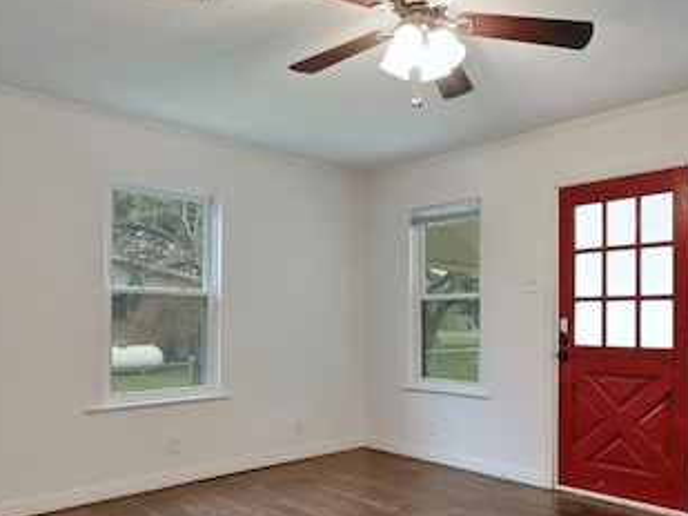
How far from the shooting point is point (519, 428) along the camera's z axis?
14.0 feet

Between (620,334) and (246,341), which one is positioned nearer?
(620,334)

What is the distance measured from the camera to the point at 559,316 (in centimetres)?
409

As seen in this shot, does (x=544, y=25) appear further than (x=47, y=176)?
No

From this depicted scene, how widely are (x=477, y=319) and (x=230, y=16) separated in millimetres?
2815

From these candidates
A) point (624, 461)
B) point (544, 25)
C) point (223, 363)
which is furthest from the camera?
point (223, 363)

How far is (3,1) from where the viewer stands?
300 cm

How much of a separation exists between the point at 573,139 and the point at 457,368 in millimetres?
2044

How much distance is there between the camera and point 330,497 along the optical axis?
405 centimetres

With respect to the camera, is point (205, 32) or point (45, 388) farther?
point (45, 388)

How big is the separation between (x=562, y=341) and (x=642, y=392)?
667 millimetres

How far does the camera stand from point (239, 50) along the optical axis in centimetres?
329

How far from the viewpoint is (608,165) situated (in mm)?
3880

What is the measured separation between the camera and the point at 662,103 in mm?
3604

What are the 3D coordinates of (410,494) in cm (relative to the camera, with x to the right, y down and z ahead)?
(47, 163, 402)

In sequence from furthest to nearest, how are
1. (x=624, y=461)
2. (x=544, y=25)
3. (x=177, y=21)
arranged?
(x=624, y=461) → (x=177, y=21) → (x=544, y=25)

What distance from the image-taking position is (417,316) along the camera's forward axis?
532cm

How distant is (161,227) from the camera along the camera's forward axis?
4.74m

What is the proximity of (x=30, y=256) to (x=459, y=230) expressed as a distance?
300 centimetres

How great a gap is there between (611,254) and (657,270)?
0.34 meters

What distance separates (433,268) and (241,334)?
1.68m

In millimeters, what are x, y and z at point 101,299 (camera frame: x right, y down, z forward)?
(-1533, 297, 4325)

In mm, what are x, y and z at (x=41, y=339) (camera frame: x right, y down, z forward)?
(-1797, 525, 4083)
